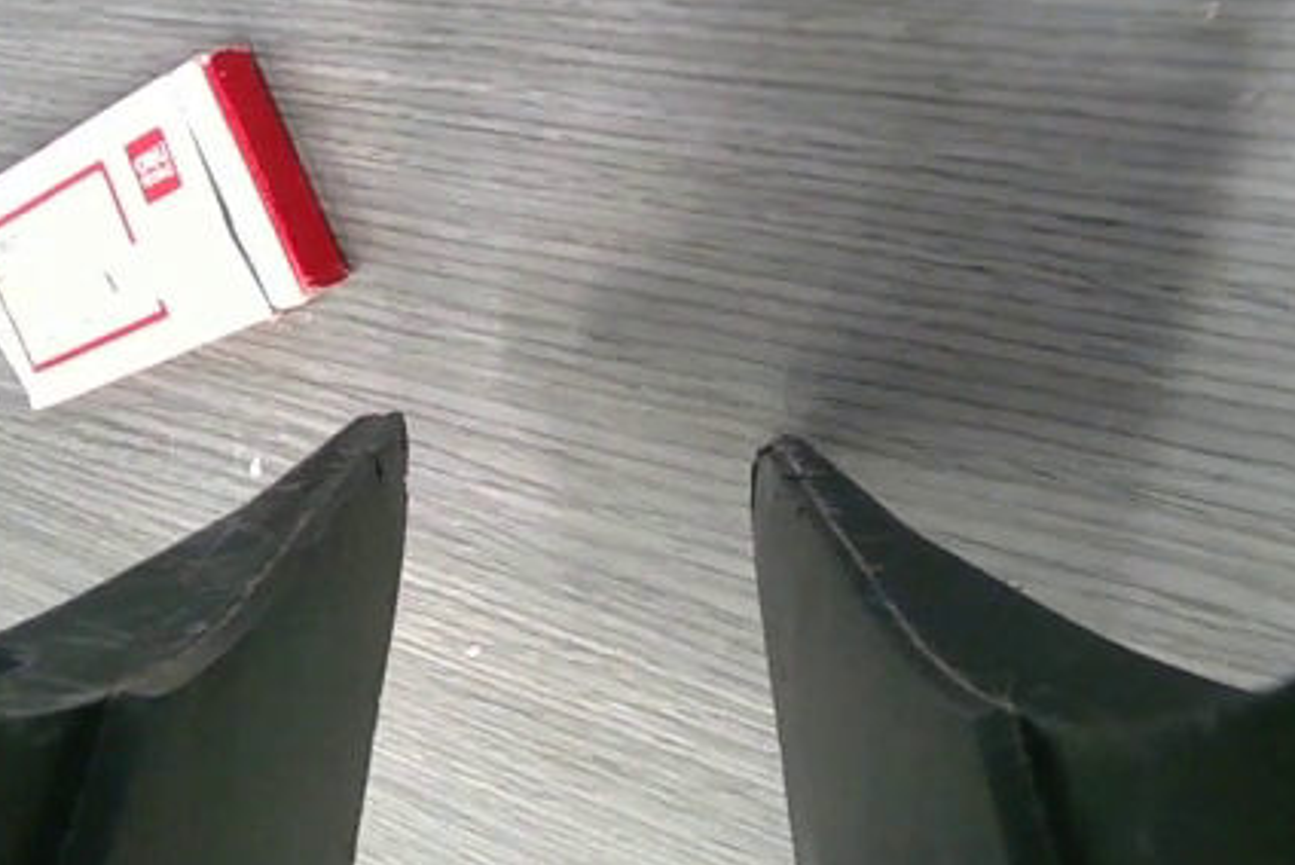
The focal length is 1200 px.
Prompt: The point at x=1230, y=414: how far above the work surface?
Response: 0.000 m

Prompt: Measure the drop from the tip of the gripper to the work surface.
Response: 0.018 m

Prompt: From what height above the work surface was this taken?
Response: 0.134 m

